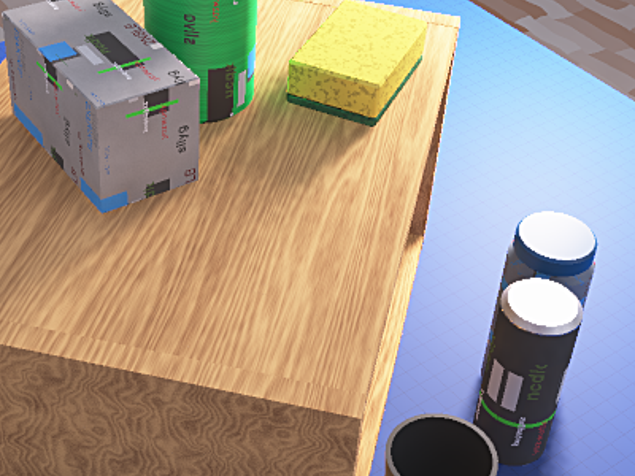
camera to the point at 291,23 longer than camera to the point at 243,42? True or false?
true

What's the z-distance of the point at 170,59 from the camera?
The point at 170,59 sits about 66cm away.

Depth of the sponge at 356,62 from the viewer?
About 75cm.

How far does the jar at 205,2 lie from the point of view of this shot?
It's about 68cm away.

